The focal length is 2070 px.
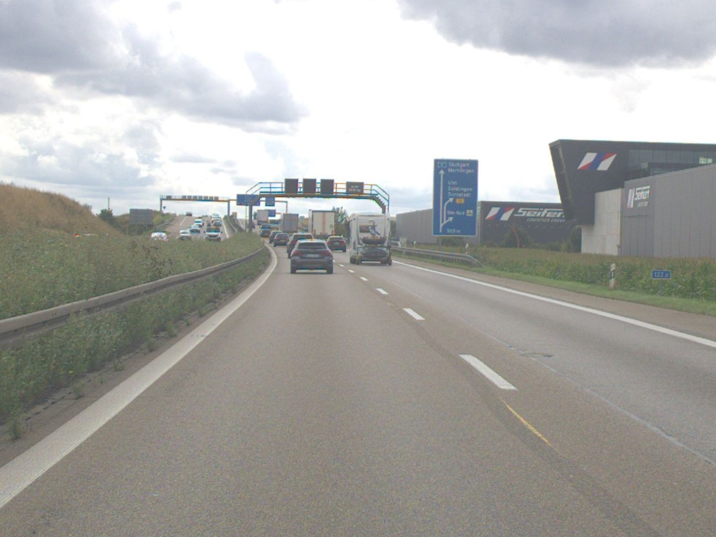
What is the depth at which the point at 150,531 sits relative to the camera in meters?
10.8

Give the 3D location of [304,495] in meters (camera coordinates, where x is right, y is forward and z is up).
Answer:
(-0.32, 12.18, -1.33)

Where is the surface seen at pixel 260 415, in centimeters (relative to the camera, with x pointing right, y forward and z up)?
(-82, 1753, -124)

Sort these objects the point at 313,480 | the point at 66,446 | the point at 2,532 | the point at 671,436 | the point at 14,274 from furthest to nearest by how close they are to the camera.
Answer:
the point at 14,274 → the point at 671,436 → the point at 66,446 → the point at 313,480 → the point at 2,532

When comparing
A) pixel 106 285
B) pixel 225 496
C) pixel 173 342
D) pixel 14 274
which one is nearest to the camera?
pixel 225 496

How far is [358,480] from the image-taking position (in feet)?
42.4

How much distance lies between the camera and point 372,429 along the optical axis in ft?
53.7

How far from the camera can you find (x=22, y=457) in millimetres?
14134

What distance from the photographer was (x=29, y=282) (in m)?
18.9

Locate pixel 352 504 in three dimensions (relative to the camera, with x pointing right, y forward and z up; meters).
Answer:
(-0.03, 11.79, -1.34)

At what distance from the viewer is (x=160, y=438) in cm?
1547

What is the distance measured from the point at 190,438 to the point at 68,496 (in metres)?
3.52

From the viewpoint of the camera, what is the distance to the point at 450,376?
22401mm

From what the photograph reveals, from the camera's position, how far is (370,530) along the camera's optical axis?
35.4ft

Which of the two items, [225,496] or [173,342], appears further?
[173,342]

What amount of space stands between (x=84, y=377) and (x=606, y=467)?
850 centimetres

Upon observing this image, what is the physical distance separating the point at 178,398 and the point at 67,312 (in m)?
2.21

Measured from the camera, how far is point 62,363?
19.1 m

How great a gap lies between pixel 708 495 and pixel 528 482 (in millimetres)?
1163

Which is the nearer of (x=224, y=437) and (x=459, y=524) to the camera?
(x=459, y=524)

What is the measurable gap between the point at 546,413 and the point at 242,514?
22.7ft

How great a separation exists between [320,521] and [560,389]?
10041mm

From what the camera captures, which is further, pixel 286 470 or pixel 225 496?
pixel 286 470
